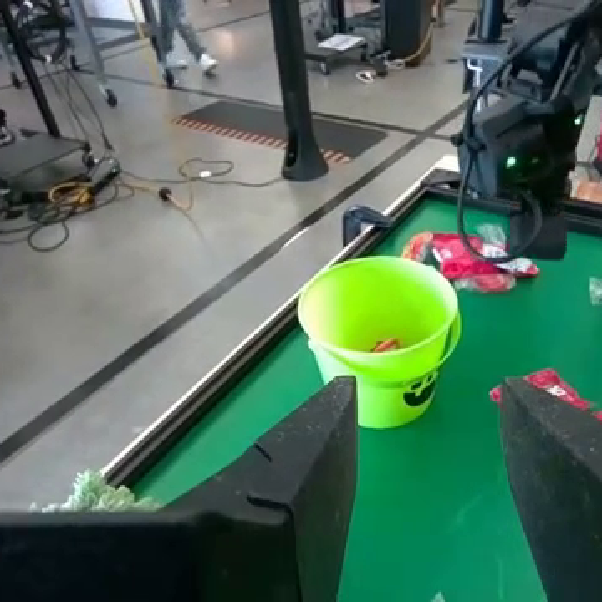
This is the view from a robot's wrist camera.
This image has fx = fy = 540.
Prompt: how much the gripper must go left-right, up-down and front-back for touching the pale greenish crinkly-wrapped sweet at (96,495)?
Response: 18.7cm left / 16.8cm down / 17.6cm forward

